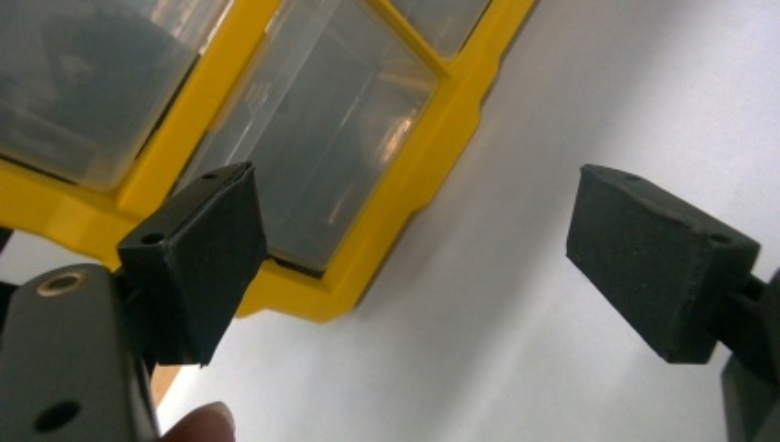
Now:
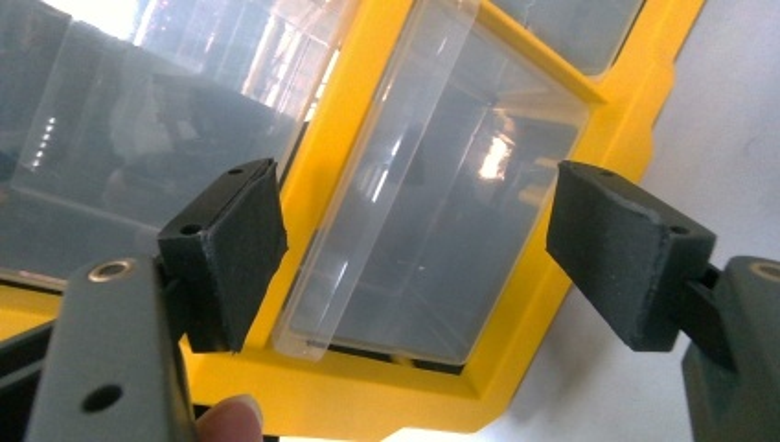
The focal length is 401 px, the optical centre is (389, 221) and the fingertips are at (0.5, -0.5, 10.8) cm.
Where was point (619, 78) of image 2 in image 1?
[461, 62]
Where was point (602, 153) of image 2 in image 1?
[441, 115]
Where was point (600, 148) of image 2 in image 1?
[441, 111]
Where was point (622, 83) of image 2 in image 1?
[462, 66]
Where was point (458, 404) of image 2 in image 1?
[313, 295]
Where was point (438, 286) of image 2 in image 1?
[304, 204]
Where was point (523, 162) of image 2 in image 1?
[391, 118]
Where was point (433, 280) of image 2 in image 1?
[299, 199]
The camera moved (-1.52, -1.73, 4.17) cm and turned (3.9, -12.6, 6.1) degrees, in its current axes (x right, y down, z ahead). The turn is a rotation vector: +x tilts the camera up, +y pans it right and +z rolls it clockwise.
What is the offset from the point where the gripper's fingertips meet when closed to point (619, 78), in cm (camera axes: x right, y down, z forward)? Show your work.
Match in image 1: (461, 62)
Lens distortion: small
Without the rotation = (461, 62) rotated by (-3.9, 12.6, -6.1) degrees = (537, 73)
Disparity in x = 537 − 619 = -82 px
Pixels from centre = 537 − 389 = 148 px
Depth = (focal length × move right − pixels from centre × move ahead) ÷ disparity = (401 × (-1.52) − 148 × 4.17) ÷ (-82) = (-609.52 − 617.16) ÷ (-82) = -1226.68 ÷ (-82) = 15.0 cm
Right of the camera = (x − centre x) × depth ÷ focal length = (619 − 389) × 15.0 ÷ 401 = 8.6 cm
Down from the camera = (y − centre y) × depth ÷ focal length = (78 − 221) × 15.0 ÷ 401 = -5.3 cm
From the fingertips = (right, down, depth) − fingertips = (8.6, -5.3, 15.0) − (0.5, -0.5, 10.8) = (8.1, -4.8, 4.2) cm
Between the fingers? no
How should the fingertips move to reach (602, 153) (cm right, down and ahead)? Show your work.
Match in image 1: (441, 115)
Lens distortion: small
Without the rotation = (441, 115) rotated by (-3.9, 12.6, -6.1) degrees = (522, 129)
Disparity in x = 522 − 602 = -80 px
Pixels from centre = 522 − 389 = 133 px
Depth = (focal length × move right − pixels from centre × move ahead) ÷ disparity = (401 × (-1.52) − 133 × 4.17) ÷ (-80) = (-609.52 − 554.61) ÷ (-80) = -1164.13 ÷ (-80) = 14.6 cm
Right of the camera = (x − centre x) × depth ÷ focal length = (602 − 389) × 14.6 ÷ 401 = 7.8 cm
Down from the camera = (y − centre y) × depth ÷ focal length = (153 − 221) × 14.6 ÷ 401 = -2.5 cm
From the fingertips = (right, down, depth) − fingertips = (7.8, -2.5, 14.6) − (0.5, -0.5, 10.8) = (7.3, -2.0, 3.8) cm
Between the fingers? no
